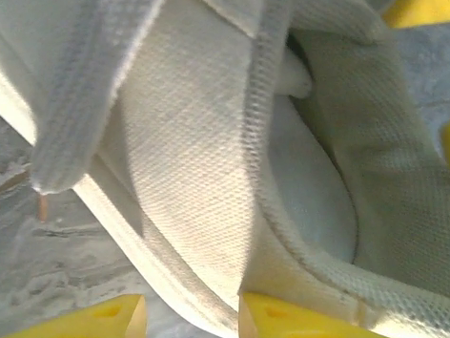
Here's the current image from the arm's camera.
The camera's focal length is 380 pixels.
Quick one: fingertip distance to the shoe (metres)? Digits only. 0.062
